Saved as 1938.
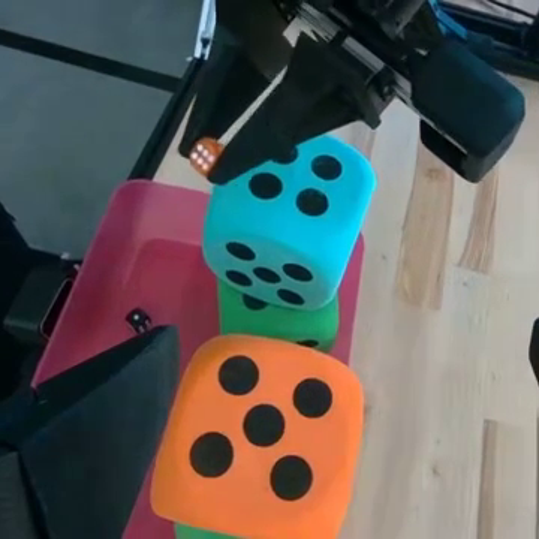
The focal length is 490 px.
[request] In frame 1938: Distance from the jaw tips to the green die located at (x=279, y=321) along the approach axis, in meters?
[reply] 0.179 m
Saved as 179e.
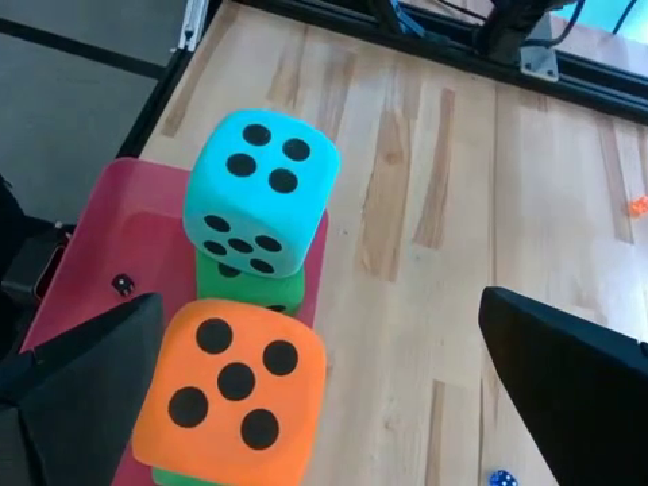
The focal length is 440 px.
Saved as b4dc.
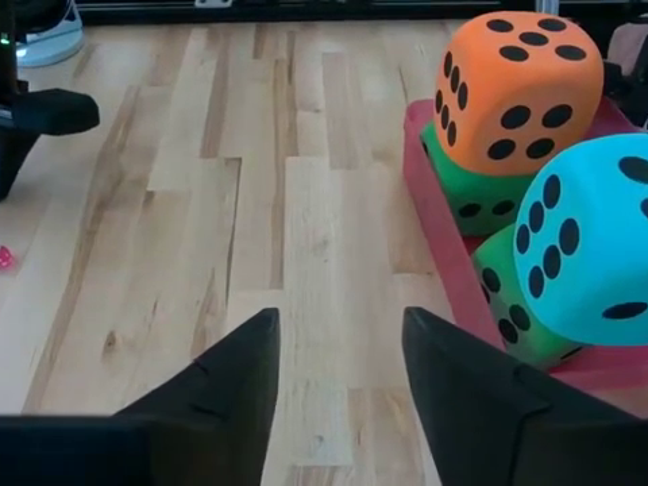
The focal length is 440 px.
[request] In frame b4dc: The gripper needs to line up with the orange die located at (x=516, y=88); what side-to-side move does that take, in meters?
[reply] 0.110 m to the right
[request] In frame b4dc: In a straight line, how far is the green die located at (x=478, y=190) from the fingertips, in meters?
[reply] 0.249 m
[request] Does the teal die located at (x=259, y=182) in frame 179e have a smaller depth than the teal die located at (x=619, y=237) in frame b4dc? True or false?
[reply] false
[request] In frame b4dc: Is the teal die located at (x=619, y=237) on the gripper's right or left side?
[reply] right
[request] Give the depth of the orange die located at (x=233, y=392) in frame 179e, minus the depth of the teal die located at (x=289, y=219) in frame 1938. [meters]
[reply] -0.050 m
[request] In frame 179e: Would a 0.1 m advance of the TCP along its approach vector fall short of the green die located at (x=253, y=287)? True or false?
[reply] true
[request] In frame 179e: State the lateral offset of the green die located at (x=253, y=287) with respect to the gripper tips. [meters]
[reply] 0.037 m to the left
